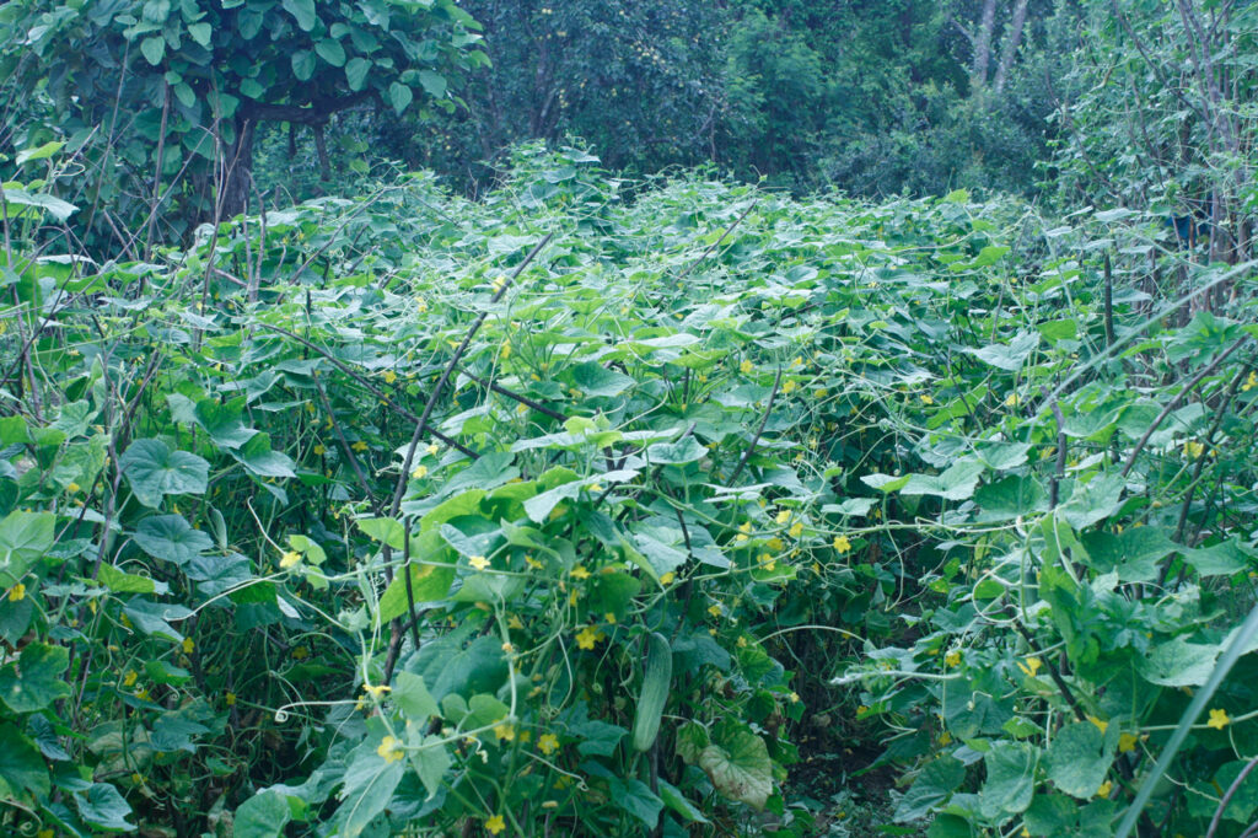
the cucumber vs the green leaf at column 162, row 471, which is further away -> the green leaf
